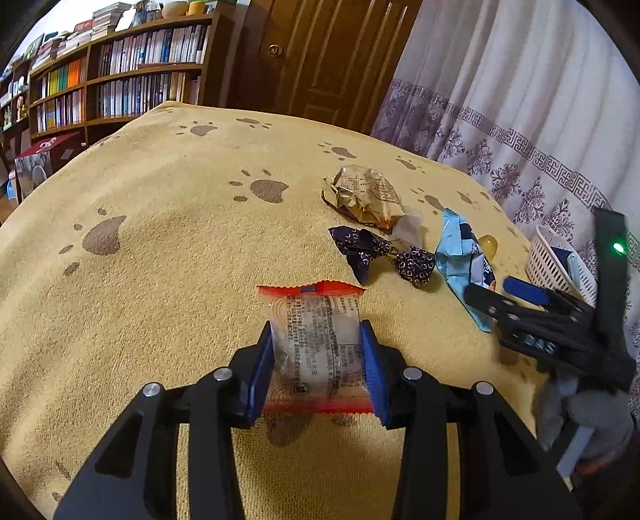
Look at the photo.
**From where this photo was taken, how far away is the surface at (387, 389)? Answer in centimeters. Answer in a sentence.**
The estimated depth of the surface at (387, 389) from the camera is 6.9 centimeters.

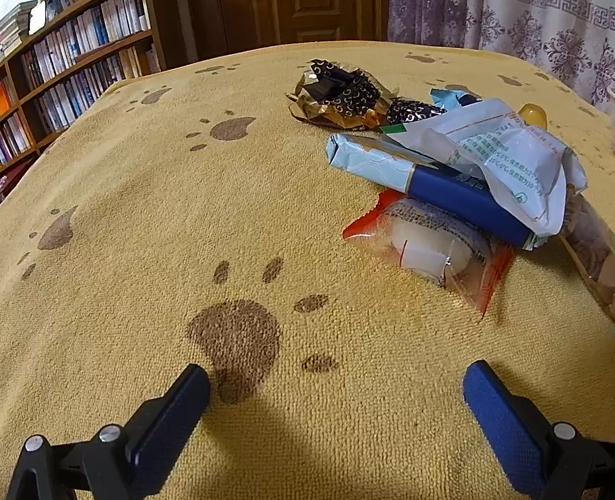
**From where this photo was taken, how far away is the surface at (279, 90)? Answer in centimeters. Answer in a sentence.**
The estimated depth of the surface at (279, 90) from the camera is 30.5 centimeters.

